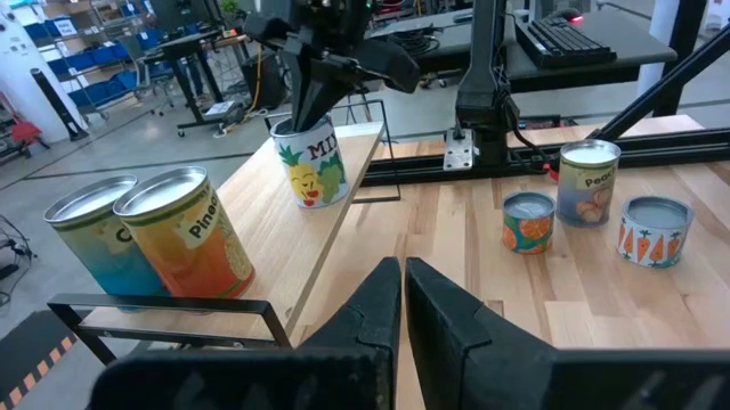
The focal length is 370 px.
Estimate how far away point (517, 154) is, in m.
0.654
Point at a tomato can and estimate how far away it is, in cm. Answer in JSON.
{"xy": [89, 228], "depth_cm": 26.9}
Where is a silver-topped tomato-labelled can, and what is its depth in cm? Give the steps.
Position in the image: (589, 155)
Edges: (584, 226), (591, 140)
Apparent size = sqrt((591 - 584)^2 + (226 - 140)^2) = 86 px
Actual size ≈ 11.6 cm
Depth = focal length * actual size / apparent size = 370 * 11.6 / 86 = 49.9 cm
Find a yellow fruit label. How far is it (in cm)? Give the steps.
Position in the image: (594, 178)
Edges: (576, 180), (614, 176)
Apparent size = sqrt((614 - 576)^2 + (180 - 176)^2) = 38 px
Actual size ≈ 4.5 cm
Depth = focal length * actual size / apparent size = 370 * 4.5 / 38 = 43.8 cm
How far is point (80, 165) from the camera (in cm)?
385.5
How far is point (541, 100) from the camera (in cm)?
276.7
